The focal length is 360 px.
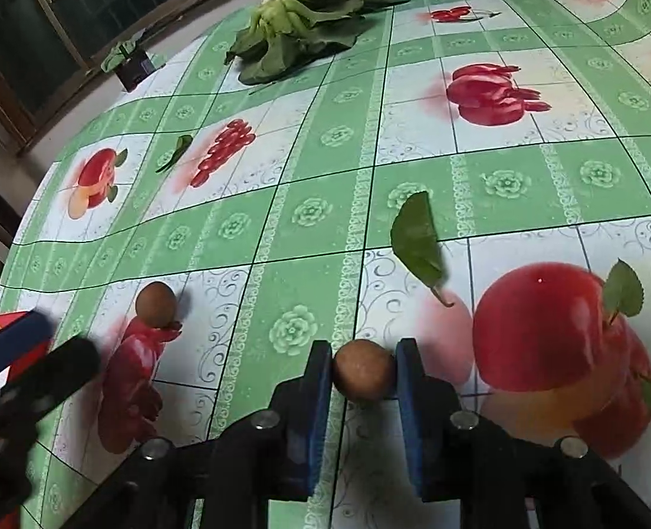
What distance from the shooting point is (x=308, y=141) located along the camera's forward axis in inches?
9.29

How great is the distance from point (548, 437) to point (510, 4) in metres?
0.431

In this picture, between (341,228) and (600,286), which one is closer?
(600,286)

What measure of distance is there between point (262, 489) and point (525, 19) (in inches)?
15.95

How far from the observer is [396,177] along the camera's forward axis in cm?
18.2

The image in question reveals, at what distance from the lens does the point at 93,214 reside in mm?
325

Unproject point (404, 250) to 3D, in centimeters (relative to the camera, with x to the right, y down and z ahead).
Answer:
(3.4, -0.6, 15.2)

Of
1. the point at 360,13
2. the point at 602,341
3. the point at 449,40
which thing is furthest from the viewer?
the point at 360,13

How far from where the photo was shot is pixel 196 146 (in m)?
0.317

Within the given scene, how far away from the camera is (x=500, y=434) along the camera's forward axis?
6.5 cm

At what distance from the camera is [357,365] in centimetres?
10.6

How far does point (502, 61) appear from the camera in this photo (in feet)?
0.719

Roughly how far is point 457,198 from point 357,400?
0.103 meters

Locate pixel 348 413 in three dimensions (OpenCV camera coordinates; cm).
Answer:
(0.7, 5.3, 12.2)

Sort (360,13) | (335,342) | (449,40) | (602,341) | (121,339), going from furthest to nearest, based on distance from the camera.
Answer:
(360,13)
(449,40)
(121,339)
(335,342)
(602,341)

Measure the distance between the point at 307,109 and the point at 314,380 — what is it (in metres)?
0.233

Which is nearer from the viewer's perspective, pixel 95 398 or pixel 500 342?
pixel 500 342

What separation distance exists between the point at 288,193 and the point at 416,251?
0.092m

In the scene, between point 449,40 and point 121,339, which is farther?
point 449,40

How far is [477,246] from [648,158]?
0.369 feet

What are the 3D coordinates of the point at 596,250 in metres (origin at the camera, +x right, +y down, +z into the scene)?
(0.107, -0.005, 0.115)

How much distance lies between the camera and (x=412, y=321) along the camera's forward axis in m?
0.133

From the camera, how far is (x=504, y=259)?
13.1cm
